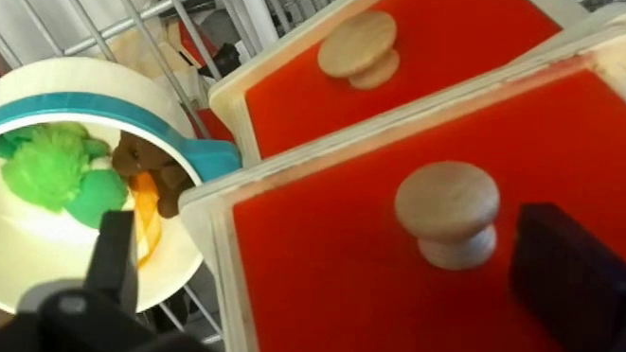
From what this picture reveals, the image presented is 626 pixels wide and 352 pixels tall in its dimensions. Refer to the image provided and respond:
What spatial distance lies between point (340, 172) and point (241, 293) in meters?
0.050

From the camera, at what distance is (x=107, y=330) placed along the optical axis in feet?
0.343

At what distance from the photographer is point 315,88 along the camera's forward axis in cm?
29.2

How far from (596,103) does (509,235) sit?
4.7 centimetres

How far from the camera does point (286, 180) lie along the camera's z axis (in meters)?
0.228

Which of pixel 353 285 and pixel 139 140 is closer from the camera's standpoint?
pixel 353 285

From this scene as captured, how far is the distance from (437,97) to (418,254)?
0.180 ft

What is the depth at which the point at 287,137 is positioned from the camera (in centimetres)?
28.2

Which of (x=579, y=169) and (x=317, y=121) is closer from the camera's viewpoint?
(x=579, y=169)

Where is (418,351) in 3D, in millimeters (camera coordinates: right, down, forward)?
(24, 42, 174)

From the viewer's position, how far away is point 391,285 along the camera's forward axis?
18.9 cm

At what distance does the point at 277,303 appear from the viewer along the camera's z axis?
0.199 meters

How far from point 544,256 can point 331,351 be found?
2.26 inches

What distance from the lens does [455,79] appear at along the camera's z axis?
0.845ft

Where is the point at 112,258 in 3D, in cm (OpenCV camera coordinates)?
(-3.8, 1.6, 12.7)

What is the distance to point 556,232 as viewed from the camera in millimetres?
154

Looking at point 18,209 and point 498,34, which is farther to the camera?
point 18,209

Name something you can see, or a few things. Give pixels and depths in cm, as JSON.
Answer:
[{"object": "bowl", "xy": [71, 77], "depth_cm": 28.9}]
